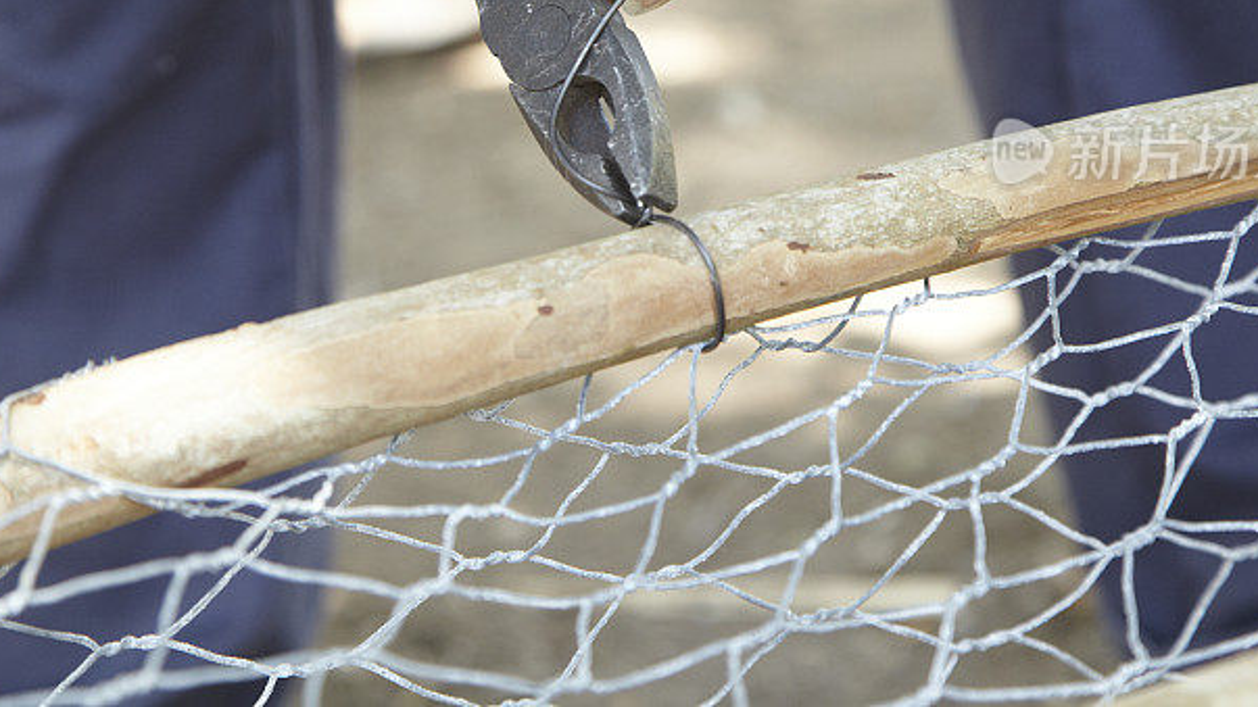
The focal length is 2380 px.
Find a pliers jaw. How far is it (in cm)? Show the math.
Position in the image: (608, 130)
Opposite edges: (585, 61), (641, 220)
Size in the image = sqrt((641 - 585)^2 + (220 - 61)^2) = 169 px
Real size ≈ 4.0 cm
Depth = focal length * real size / size in the image = 2380 * 4.0 / 169 = 56.3 cm
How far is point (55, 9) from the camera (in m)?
0.809
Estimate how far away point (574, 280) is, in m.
0.513
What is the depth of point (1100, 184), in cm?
54.2
